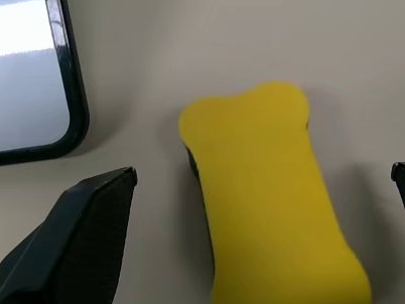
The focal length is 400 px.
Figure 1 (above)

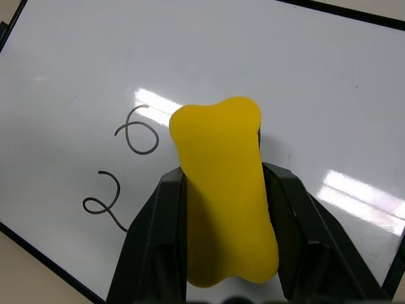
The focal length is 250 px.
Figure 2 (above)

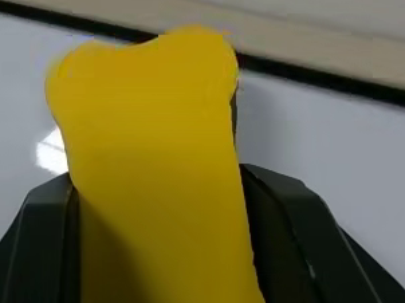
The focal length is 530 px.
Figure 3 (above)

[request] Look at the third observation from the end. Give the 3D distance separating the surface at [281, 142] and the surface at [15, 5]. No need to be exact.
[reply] Approximately 0.08 m
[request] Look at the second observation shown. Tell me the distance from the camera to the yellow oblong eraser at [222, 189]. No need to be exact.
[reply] Approximately 0.08 m
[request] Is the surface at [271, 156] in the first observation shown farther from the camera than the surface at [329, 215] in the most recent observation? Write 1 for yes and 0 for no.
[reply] 1
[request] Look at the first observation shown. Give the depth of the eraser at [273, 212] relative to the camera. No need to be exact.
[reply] Approximately 0.10 m
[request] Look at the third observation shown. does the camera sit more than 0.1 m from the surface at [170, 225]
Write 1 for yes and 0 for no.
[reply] 0
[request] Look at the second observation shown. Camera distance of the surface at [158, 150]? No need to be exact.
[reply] Approximately 0.14 m
